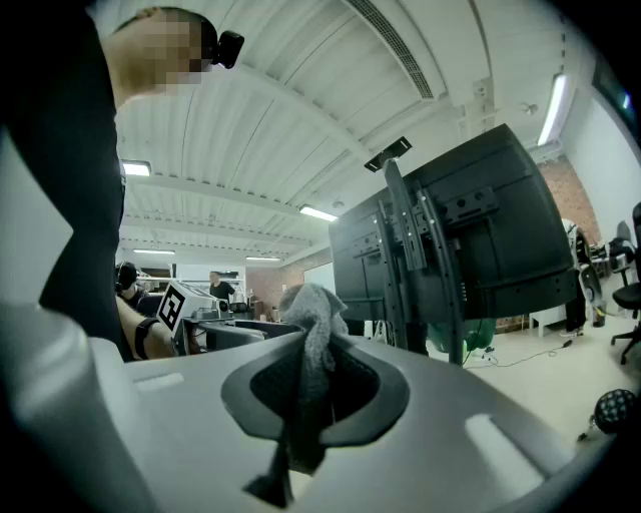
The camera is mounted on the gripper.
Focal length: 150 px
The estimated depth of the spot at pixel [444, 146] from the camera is 1.54 metres.
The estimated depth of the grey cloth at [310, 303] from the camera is 0.10 metres.
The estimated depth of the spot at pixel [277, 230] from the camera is 3.94 metres.
